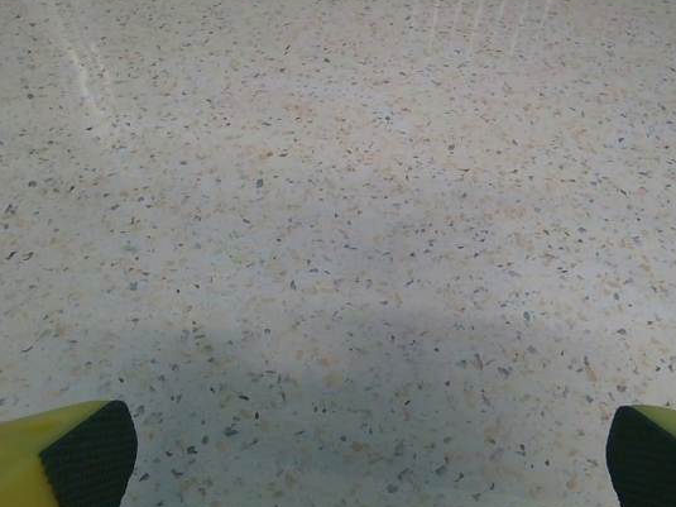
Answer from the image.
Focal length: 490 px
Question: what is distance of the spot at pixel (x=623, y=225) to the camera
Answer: Approximately 8.4 inches.

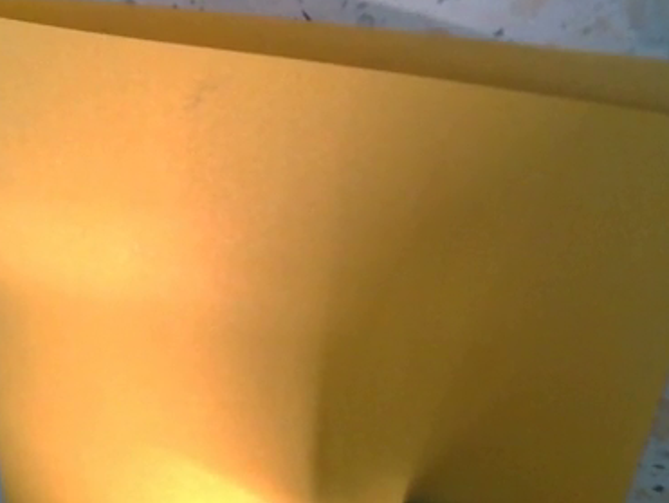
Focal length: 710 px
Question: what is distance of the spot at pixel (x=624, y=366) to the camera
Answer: Approximately 2.8 inches.

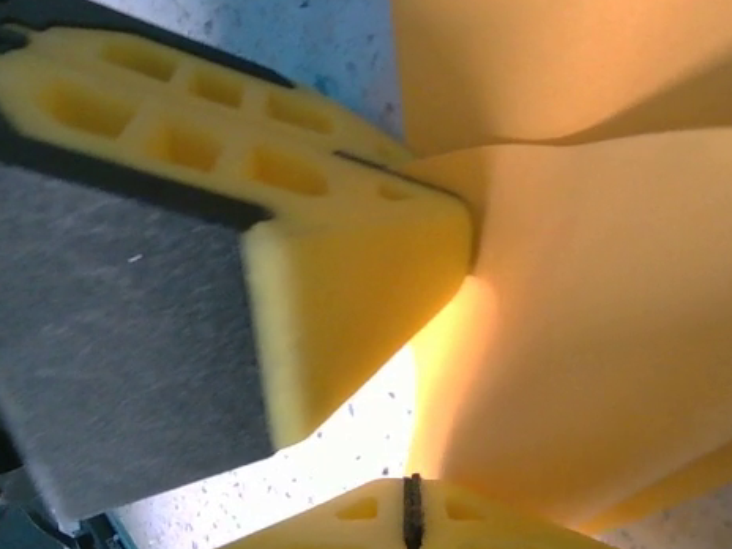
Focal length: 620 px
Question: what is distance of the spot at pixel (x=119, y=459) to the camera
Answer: Approximately 3.1 inches.

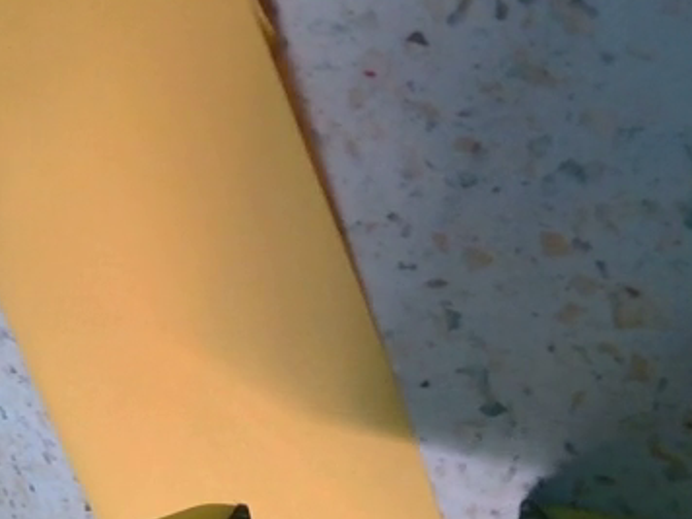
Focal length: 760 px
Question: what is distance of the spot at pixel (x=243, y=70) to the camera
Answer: Approximately 3.7 inches.

